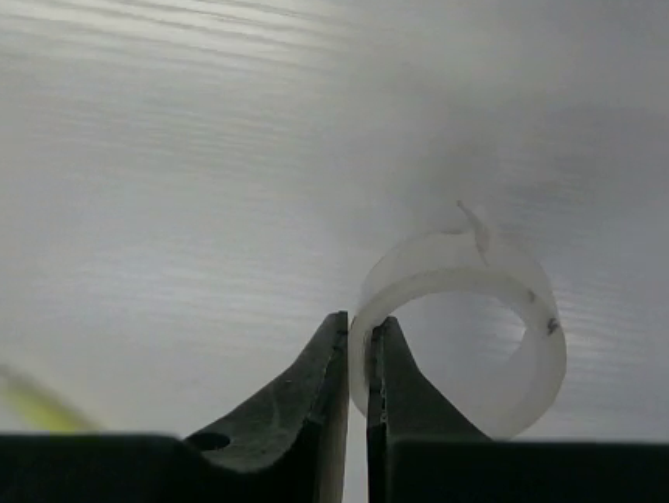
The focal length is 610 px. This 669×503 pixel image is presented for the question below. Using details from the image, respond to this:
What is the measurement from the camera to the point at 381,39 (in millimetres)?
165

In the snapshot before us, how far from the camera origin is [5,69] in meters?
0.177

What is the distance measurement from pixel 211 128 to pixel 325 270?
2.14 inches

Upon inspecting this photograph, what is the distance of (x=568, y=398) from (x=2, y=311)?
19.2 cm

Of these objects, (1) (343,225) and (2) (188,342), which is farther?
(2) (188,342)

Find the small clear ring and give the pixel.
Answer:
[481, 326]

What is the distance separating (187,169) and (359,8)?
0.223 feet

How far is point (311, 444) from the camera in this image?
0.075 m

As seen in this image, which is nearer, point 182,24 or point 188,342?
point 182,24

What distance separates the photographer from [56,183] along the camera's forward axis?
18.9 cm

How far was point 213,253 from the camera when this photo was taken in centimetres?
19.3

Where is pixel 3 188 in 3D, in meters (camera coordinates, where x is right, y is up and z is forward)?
(-0.099, 0.019, 0.191)

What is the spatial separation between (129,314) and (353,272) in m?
0.075

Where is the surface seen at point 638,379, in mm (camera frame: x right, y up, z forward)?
(103, -44, 198)

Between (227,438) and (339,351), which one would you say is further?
(339,351)

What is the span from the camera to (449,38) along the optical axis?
0.163 m

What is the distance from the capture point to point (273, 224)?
0.616 ft

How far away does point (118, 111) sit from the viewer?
17.9 centimetres
